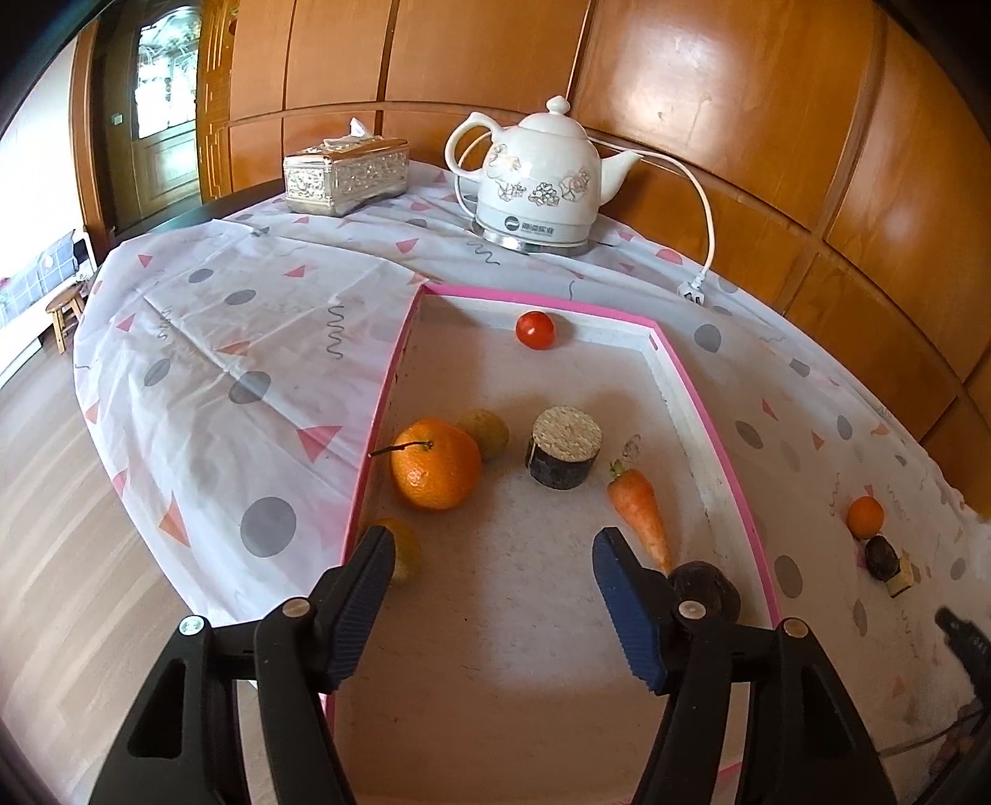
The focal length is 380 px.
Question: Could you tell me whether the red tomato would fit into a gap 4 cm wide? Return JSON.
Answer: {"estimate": true}

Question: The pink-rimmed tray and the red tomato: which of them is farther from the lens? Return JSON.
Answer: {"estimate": "red tomato"}

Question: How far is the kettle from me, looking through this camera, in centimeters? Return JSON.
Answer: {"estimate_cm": 34.2}

